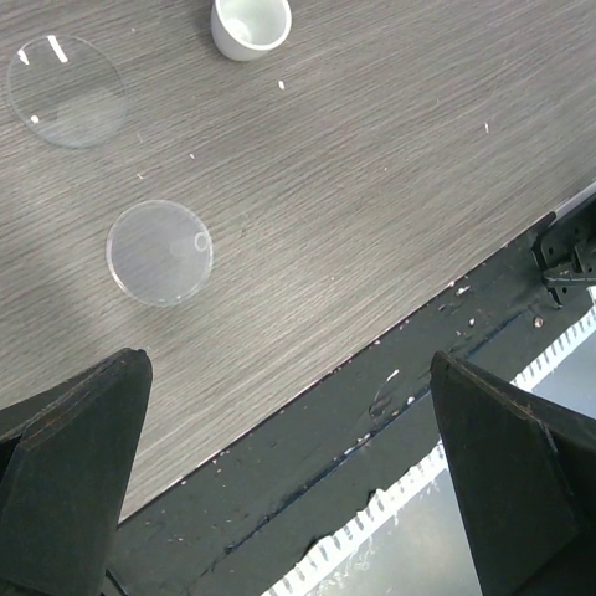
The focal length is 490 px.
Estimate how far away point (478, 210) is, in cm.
40.5
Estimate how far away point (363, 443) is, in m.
0.365
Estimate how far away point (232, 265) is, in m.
0.316
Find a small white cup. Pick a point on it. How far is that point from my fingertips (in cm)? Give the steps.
Where the fingertips would meet: pixel (289, 360), depth ≈ 14.9 cm
Small white cup: pixel (247, 27), depth ≈ 30.0 cm
Forward = object depth - fingertip depth = 30.0 - 14.9 = 15.1 cm
Right of the fingertips ≈ -2.9 cm
Down from the fingertips ≈ -18.8 cm
Straight-line distance = √(forward² + right² + down²) = √(15.1² + (-2.9)² + (-18.8)²) = 24.3 cm
